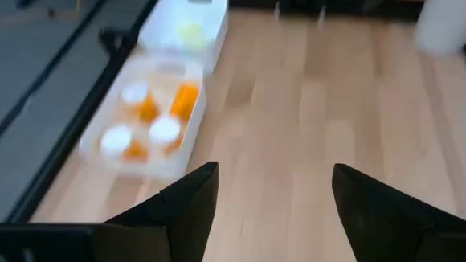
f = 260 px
Query: gripper pushed 400 millimetres where it points... still short of the white cap @ x=165, y=128?
(A) Yes
(B) No
Result: B
Query: Is the white cap @ x=165, y=128 located on the left relative to the gripper in this image?
(A) No
(B) Yes
Result: B
